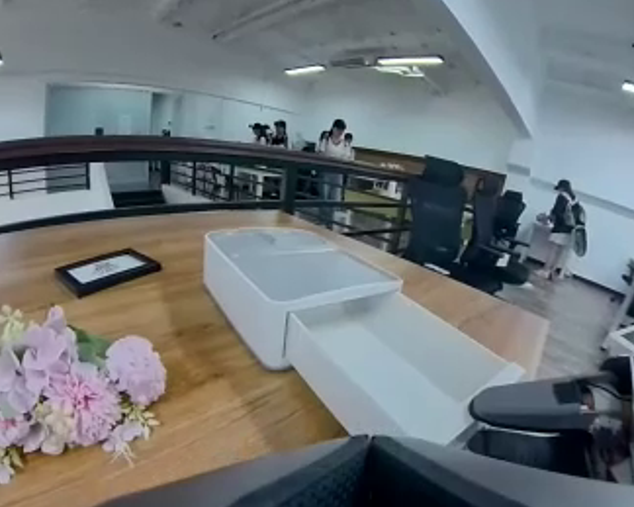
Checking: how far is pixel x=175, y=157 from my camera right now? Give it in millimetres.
989 mm

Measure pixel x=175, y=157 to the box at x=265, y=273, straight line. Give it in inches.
33 in

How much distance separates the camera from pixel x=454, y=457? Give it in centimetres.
7 cm

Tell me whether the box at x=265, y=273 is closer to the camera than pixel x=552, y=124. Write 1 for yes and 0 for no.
1

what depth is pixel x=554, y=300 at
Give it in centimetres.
305 cm

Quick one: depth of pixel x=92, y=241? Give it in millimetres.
607 mm

